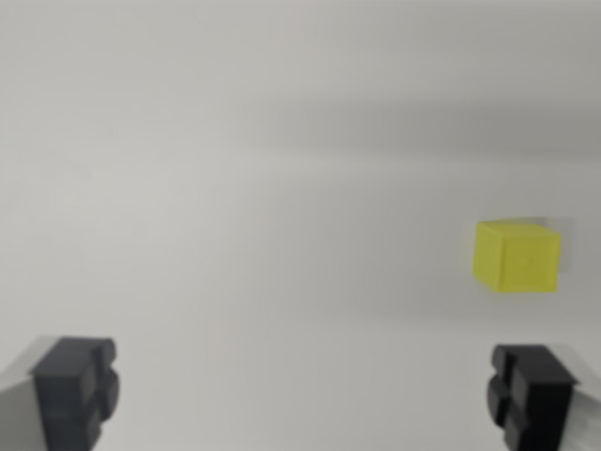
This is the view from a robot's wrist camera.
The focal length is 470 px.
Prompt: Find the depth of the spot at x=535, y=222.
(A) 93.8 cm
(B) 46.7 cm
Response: (B)

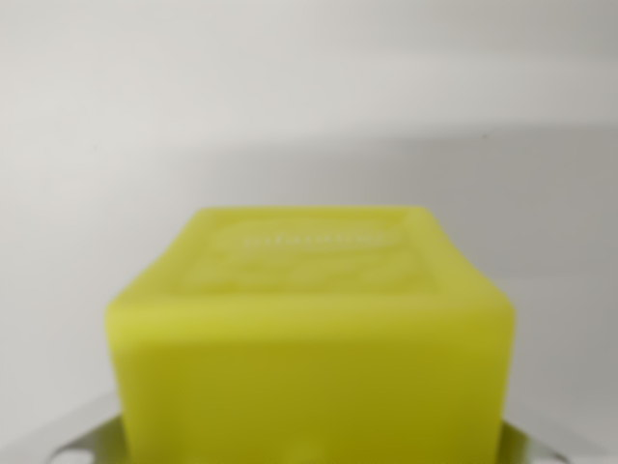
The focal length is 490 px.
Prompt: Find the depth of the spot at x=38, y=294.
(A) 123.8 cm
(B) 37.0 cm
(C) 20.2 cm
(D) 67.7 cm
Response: (C)

